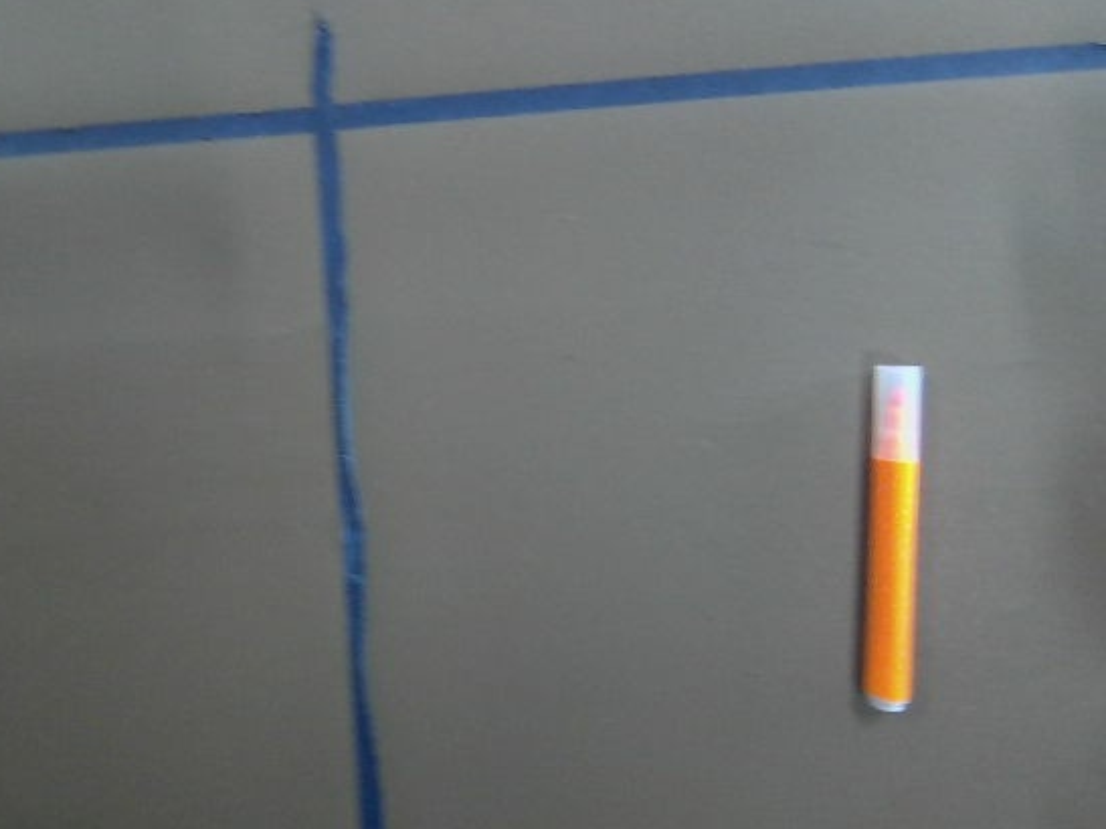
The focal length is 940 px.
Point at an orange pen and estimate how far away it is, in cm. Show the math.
Location: (896, 383)
Edge pixels: (887, 710), (898, 367)
Apparent size = sqrt((898 - 887)**2 + (710 - 367)**2) = 343 px
True size ~ 13.4 cm
Depth = focal length * true size / apparent size = 940 * 13.4 / 343 = 36.7 cm
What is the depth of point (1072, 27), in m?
0.351
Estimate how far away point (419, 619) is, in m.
0.376
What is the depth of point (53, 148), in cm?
36.8
